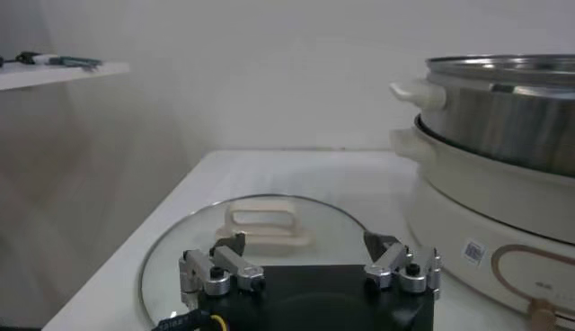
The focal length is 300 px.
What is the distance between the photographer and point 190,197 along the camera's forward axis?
0.506 m

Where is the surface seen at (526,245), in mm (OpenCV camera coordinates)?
(196, 64, 242)

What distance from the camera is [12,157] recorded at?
77.3 centimetres

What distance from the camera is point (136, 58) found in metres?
0.654

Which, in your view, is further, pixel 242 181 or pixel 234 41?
pixel 234 41

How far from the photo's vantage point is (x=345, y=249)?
0.371m

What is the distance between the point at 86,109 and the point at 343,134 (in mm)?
622

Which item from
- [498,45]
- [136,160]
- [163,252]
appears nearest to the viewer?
[163,252]

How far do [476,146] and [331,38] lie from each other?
44.0 cm

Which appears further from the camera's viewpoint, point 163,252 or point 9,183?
point 9,183

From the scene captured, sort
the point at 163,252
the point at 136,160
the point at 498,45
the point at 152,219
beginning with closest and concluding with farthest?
the point at 163,252, the point at 152,219, the point at 498,45, the point at 136,160

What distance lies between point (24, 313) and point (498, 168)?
1433 millimetres

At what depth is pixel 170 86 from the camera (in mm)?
674

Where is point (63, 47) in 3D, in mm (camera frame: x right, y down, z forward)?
(-509, -271, 655)

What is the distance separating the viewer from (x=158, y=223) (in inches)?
17.13

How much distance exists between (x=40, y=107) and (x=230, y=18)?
0.522 m

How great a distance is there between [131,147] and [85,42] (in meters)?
0.248

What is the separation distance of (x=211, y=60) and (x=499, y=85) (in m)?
0.560

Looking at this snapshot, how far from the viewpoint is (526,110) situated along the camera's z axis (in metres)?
0.221

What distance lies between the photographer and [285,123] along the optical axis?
69.1 centimetres

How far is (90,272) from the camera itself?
92.2 centimetres

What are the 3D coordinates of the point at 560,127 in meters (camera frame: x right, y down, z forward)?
(0.192, -0.029, 0.208)
